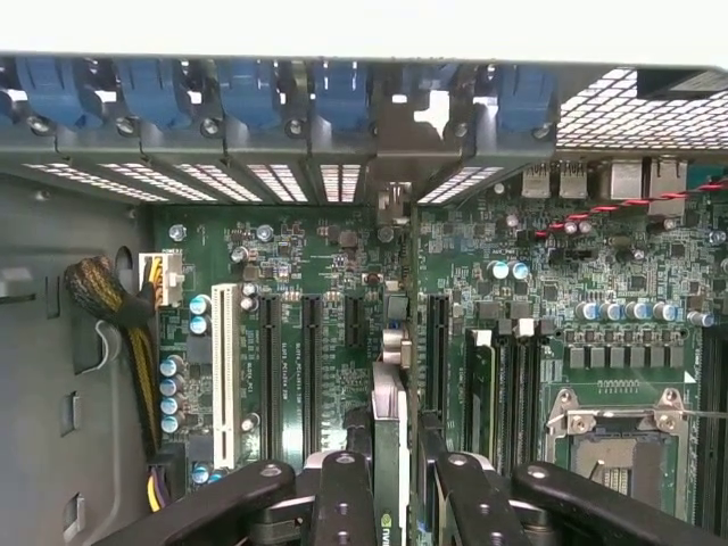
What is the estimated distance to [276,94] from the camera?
0.326 feet

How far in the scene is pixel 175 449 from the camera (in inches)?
8.35

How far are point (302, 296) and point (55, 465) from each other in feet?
0.378

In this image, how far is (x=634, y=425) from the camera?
0.746 ft

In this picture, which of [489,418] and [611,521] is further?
[489,418]

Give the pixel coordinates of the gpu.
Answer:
(389, 444)

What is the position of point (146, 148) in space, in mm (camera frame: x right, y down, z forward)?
(-52, -32, 108)

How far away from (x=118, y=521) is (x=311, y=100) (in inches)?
7.68

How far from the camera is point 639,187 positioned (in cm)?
19.6

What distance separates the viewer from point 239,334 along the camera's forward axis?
8.49 inches

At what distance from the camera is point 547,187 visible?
20.6 centimetres

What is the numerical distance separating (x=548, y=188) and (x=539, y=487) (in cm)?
15.0

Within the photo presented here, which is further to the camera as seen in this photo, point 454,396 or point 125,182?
point 454,396

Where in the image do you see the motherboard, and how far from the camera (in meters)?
(637, 273), 0.226 meters

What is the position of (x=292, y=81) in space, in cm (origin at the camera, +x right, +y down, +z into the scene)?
(-1.6, -4.5, 10.2)

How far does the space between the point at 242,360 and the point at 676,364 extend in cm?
21.6

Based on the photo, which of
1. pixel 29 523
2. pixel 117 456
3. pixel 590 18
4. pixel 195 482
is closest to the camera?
pixel 590 18

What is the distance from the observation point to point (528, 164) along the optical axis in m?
0.122

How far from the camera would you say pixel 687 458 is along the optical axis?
231 millimetres
